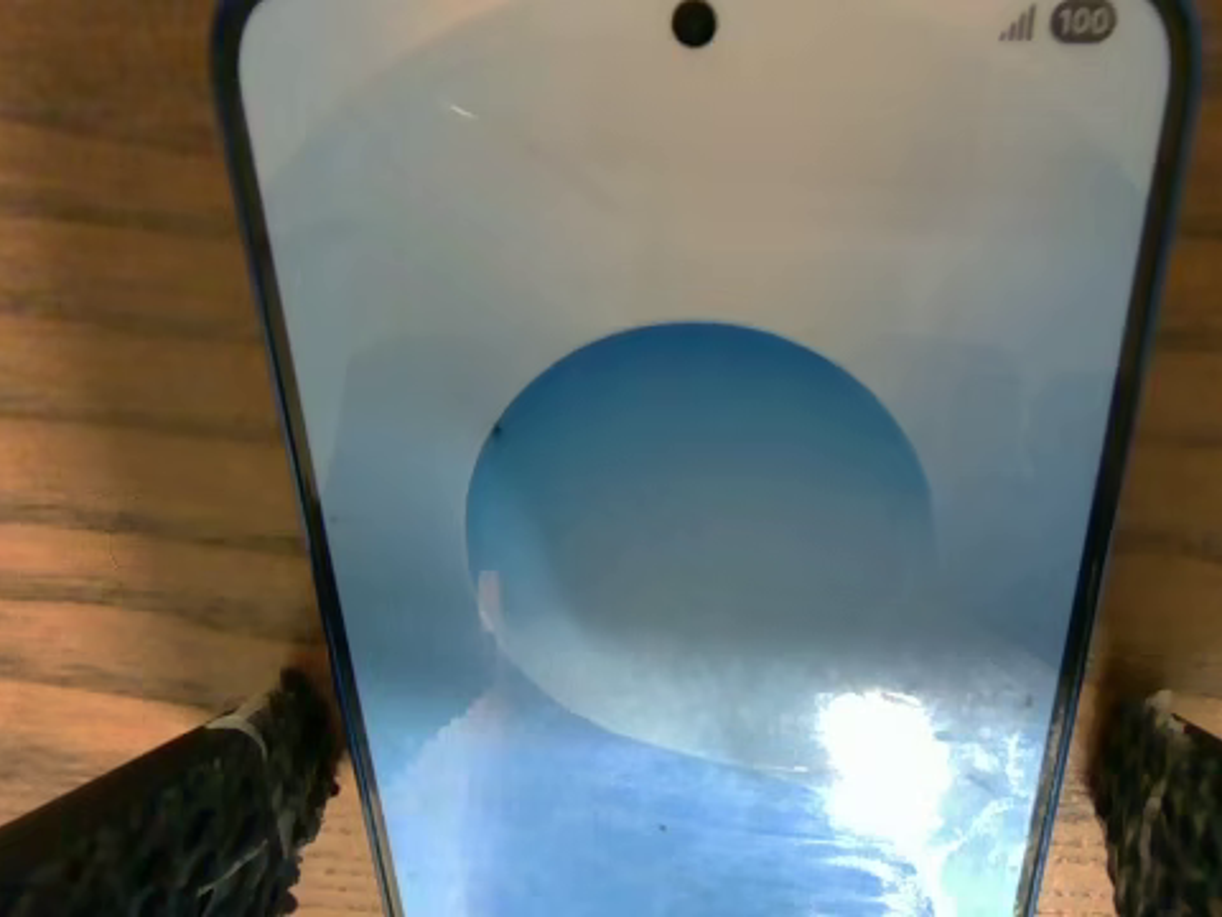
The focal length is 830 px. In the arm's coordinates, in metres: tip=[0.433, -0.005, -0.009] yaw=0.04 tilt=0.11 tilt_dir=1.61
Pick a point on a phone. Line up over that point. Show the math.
Phone: at (701, 383)
Going straight down, the gripper lands at: (712, 752)
Offset right in the picture ≈ -0.001 m
Offset up in the picture ≈ 0.046 m
Picture right, in the arm's axes = (cos(yaw), sin(yaw)) = (cos(0.04), sin(0.04)) = (0.999, 0.040)
Picture up, in the arm's axes = (-sin(yaw), cos(yaw)) = (-0.040, 0.999)
Move = offset right × picture right + offset up × picture up = -0.001 × (0.999, 0.040) + 0.046 × (-0.040, 0.999) = (-0.003, 0.046) m
New position = tip + move = (0.433, -0.005) + (-0.003, 0.046) = (0.430, 0.041) m
Distance to move = √((-0.003)² + 0.046²) = 0.046 m
Lined up to begin with (within 0.02 m)? 0.046 ≥ 0.02, so no
